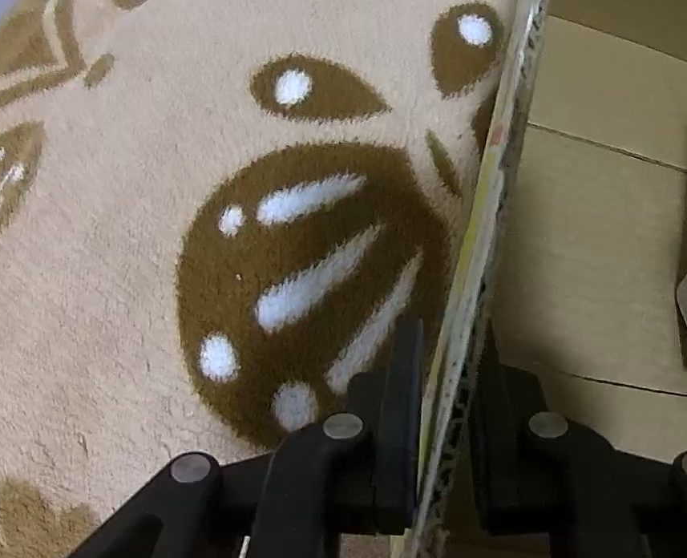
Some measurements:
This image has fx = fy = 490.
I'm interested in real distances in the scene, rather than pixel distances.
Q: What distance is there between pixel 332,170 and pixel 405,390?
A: 12.5 cm or so.
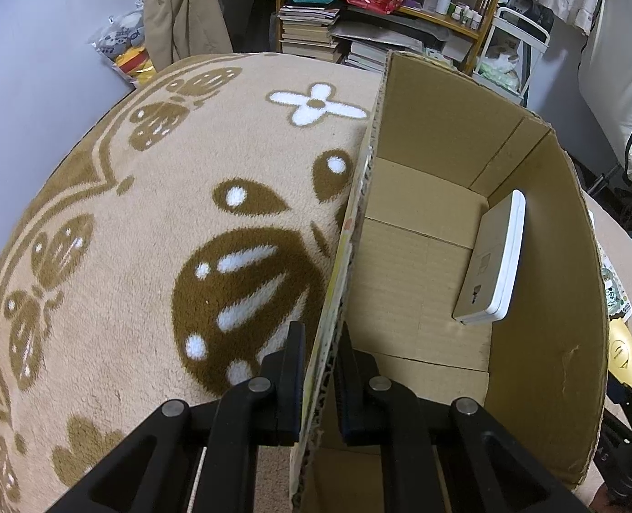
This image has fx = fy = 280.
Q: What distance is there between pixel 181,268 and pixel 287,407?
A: 15.3 cm or so.
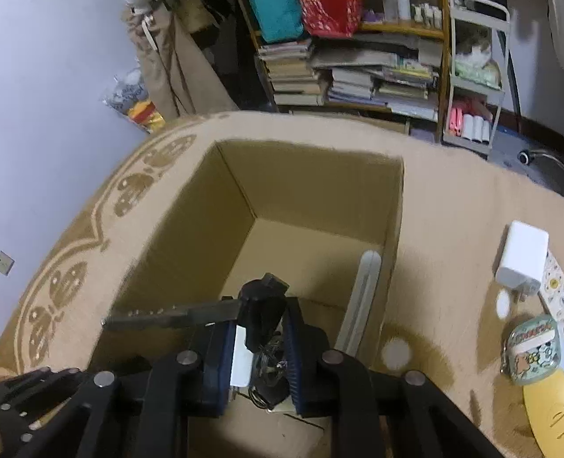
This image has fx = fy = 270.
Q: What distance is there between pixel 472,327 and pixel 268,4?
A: 93.7 cm or so.
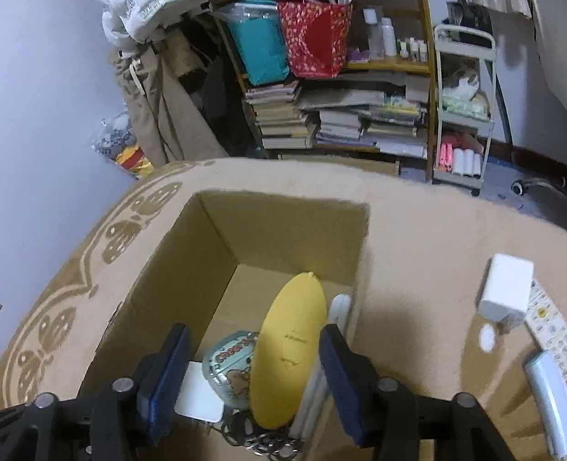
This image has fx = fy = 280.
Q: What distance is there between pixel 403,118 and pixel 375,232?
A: 73.7 cm or so.
